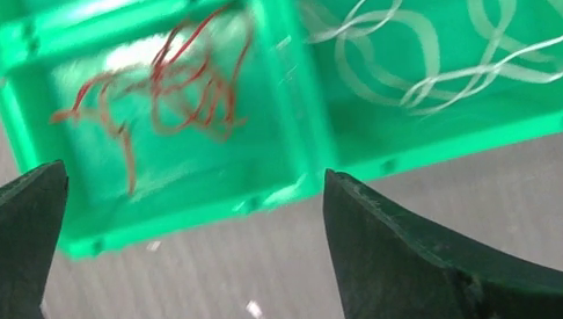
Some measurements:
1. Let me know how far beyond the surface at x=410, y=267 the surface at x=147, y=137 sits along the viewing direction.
23.6 cm.
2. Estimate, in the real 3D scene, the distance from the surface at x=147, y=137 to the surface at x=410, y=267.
26.4 cm.
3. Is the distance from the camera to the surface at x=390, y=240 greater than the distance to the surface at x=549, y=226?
No.
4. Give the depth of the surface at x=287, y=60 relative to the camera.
25.2 cm.
